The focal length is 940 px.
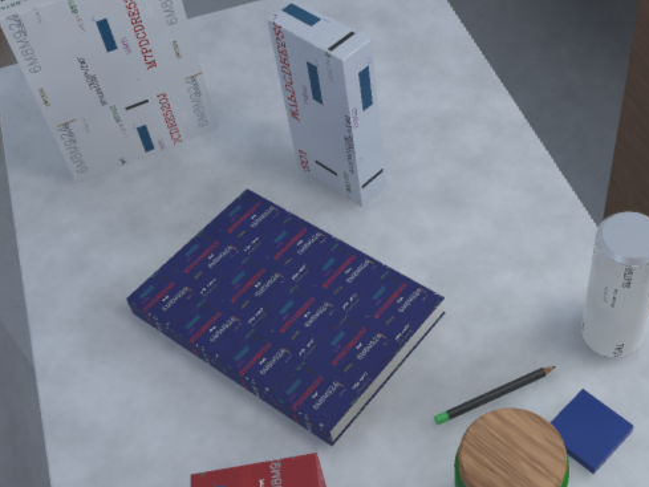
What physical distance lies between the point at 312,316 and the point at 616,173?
3.140 feet

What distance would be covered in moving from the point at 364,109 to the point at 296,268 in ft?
0.507

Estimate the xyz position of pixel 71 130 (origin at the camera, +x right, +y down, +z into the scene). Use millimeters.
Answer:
(-244, -109, 941)

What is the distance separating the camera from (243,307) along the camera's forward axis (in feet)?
2.726

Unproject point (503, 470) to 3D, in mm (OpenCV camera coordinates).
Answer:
(118, 150, 610)

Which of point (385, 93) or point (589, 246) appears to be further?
point (385, 93)

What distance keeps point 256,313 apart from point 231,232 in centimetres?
9.9

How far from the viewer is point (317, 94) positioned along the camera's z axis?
845mm

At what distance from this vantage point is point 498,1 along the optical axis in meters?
2.604

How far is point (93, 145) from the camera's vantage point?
96.4 centimetres

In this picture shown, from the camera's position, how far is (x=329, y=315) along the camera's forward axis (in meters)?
0.814

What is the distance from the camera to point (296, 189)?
0.947 metres

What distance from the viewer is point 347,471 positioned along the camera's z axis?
29.25 inches

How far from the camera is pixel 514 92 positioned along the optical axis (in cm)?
236.3

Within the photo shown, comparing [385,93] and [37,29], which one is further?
[385,93]

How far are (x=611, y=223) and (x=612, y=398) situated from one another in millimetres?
154
